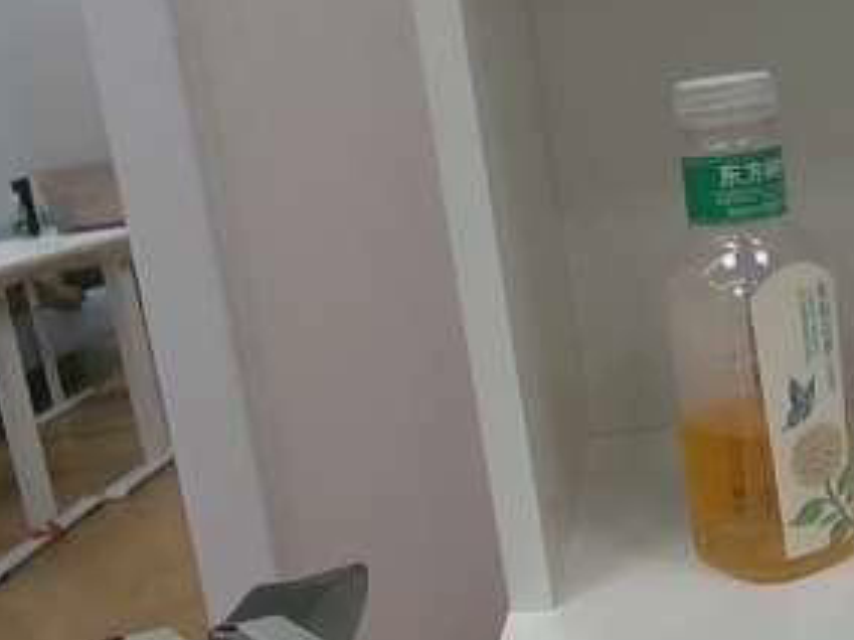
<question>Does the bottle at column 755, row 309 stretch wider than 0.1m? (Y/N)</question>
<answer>N.</answer>
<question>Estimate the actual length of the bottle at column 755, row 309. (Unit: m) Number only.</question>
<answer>0.201</answer>
